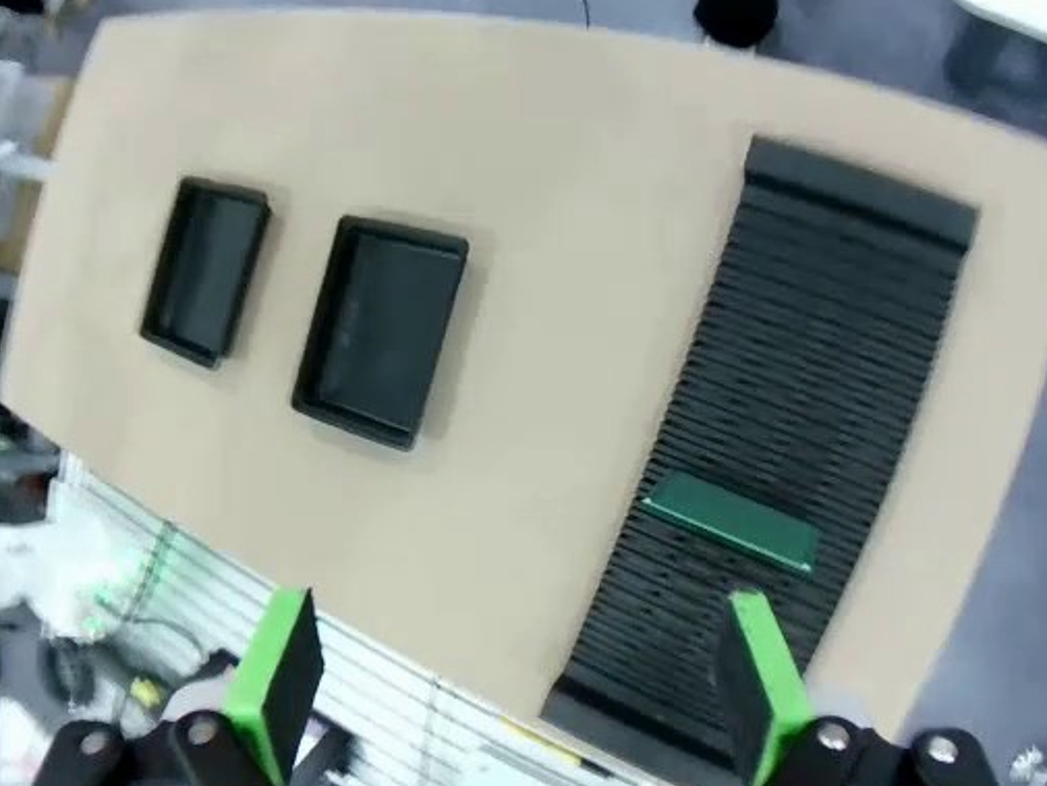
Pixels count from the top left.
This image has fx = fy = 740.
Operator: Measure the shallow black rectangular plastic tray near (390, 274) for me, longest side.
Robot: about 189 millimeters
